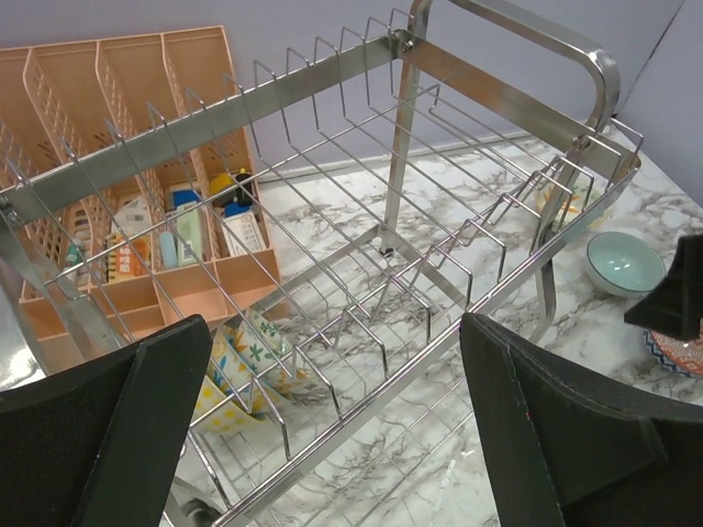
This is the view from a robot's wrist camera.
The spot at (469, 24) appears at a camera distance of 71 centimeters.
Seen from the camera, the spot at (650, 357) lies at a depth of 62 centimeters.
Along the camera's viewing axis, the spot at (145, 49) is 59 centimeters out.
